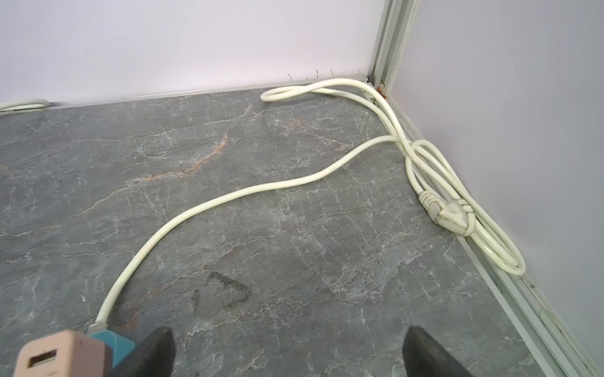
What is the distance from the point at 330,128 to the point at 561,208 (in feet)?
0.806

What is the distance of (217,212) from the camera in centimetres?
27.8

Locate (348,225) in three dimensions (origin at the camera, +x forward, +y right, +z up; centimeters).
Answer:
(28.0, 4.8, -3.5)

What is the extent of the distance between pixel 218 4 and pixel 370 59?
267mm

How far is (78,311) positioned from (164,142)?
0.649ft

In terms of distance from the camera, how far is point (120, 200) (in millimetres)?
280

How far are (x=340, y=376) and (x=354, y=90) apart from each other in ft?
1.214

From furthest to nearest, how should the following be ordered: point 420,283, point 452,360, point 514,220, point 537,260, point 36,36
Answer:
point 36,36 → point 514,220 → point 537,260 → point 420,283 → point 452,360

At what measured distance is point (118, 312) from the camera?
0.699 ft

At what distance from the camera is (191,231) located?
263 millimetres

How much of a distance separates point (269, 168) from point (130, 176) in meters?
0.162

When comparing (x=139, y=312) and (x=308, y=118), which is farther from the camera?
(x=308, y=118)

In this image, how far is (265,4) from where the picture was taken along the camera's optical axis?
0.383 metres

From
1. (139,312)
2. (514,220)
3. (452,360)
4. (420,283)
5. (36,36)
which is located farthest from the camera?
(36,36)

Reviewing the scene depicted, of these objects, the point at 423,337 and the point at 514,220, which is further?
the point at 514,220

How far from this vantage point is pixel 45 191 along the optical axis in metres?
0.281

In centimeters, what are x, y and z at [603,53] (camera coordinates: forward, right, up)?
(21.9, 23.1, 9.7)

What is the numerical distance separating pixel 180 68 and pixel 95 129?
146mm

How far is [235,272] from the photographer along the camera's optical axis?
24.0 cm

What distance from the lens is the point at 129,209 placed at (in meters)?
0.274

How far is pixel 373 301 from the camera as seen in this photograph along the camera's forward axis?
0.235m

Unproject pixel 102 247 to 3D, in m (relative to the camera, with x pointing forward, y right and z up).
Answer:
(0.246, -0.191, -0.053)

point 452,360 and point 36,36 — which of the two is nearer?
point 452,360
